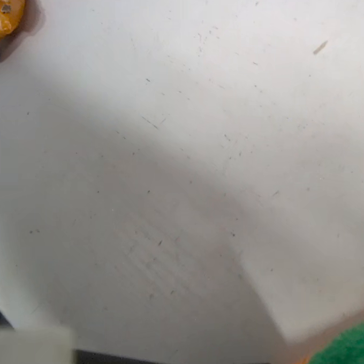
Prompt: What depth would a depth sensor at the camera report for the point at (283, 251)?
Response: 13.8 cm

Prompt: Please identify which of the point at (317, 218) and the point at (142, 322) is nearest the camera.
Response: The point at (317, 218)

Prompt: Based on this photo, what's the distance between the point at (283, 251) and the point at (254, 161)?
Response: 4.0 cm

Prompt: distance from camera to the point at (41, 21)?
Response: 33.2 cm

Prompt: Looking at this photo, what's the depth of the point at (90, 35)?
Response: 27.8 cm

Prompt: How much distance separates the camera from the point at (132, 24)?
Response: 24.9 cm

Prompt: Give me the range from the camera to the point at (254, 161).
Response: 15.8 cm

